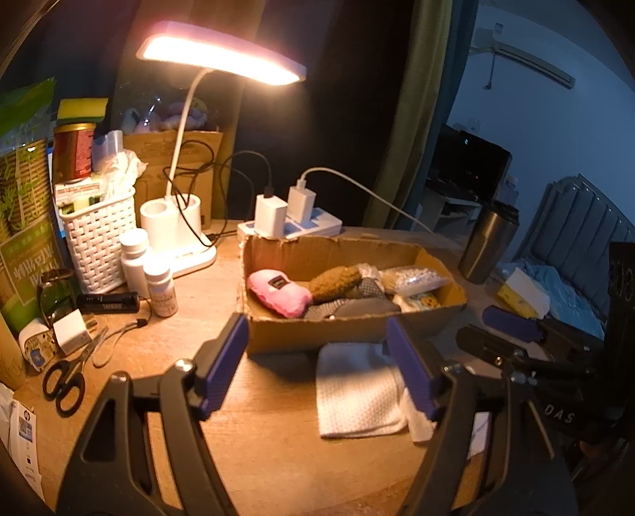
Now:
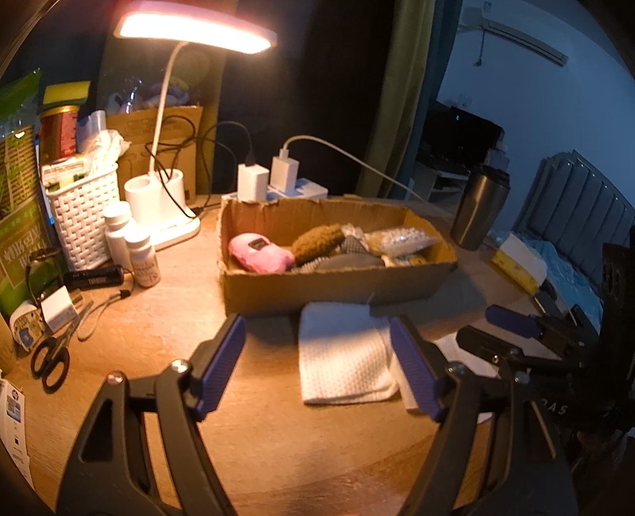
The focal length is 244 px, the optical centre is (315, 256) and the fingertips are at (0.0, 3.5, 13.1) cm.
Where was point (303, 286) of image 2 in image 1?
[324, 330]
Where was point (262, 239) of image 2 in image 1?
[281, 276]
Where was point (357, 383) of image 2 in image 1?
[370, 419]
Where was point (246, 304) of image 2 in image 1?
[268, 343]
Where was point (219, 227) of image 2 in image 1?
[240, 265]
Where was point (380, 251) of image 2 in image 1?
[394, 290]
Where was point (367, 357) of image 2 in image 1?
[379, 394]
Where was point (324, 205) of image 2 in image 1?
[342, 244]
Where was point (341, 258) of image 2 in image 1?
[360, 303]
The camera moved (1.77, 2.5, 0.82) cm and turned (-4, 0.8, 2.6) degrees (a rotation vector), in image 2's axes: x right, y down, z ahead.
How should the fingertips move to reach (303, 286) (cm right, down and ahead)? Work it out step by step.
Match in image 1: (324, 330)
Lens distortion: too large to triangulate
Depth: about 20.1 cm
Right of the camera = (x - centre x) * depth / focal length = (303 - 315) * 20.1 / 244 = -1.0 cm
Down from the camera = (y - centre y) * depth / focal length = (286 - 256) * 20.1 / 244 = 2.5 cm
Offset = (right, down, depth) - fingertips = (-1.0, 2.5, 20.1) - (0.0, 3.5, 13.1) = (-1.0, -1.0, 7.0) cm
If I closed now, would that point be between the fingertips? no
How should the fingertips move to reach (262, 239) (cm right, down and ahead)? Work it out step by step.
Match in image 1: (281, 276)
Lens distortion: small
Corrected for the turn = (281, 276) rotated by (4, -0.8, -2.6) degrees = (278, 261)
Parallax in y = 261 - 239 = 22 px
Pixels from centre = 261 - 256 = 5 px
Depth = (focal length * move down - pixels from centre * move ahead) / parallax = (244 * 2.5 - 5 * 0.82) / 22 = (610 - 4.1) / 22 = 605.9 / 22 = 27.5 cm
Right of the camera: about -6.1 cm
Down from the camera: about -2.0 cm
Offset = (right, down, depth) - fingertips = (-6.1, -2.0, 27.5) - (0.0, 3.5, 13.1) = (-6.1, -5.5, 14.4) cm
If I closed now, would that point be between the fingertips? no
